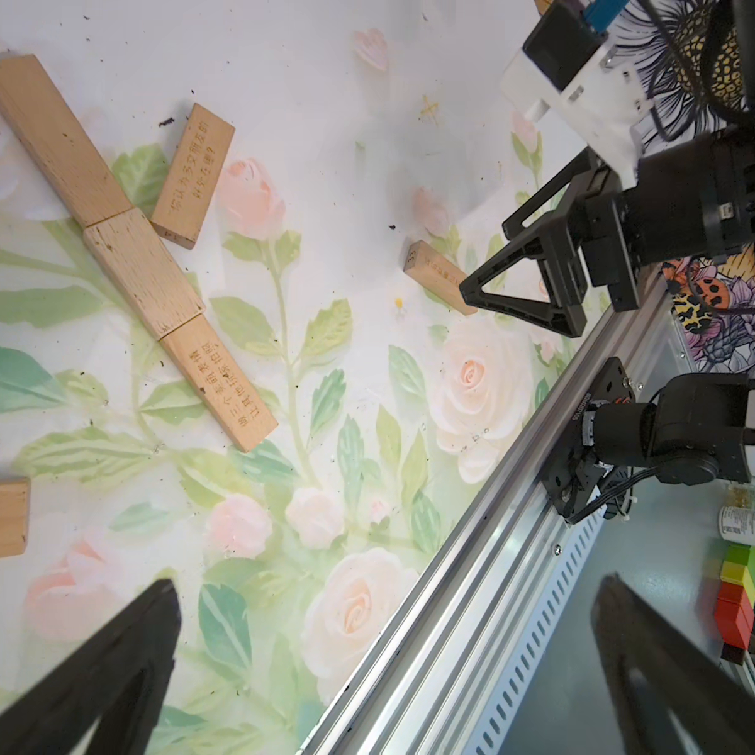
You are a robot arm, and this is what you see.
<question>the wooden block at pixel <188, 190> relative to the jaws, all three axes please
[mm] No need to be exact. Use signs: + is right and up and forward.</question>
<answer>-113, +63, +192</answer>
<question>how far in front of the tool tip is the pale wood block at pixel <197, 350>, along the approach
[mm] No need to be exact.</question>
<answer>149</answer>
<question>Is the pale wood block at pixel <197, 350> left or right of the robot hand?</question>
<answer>left</answer>
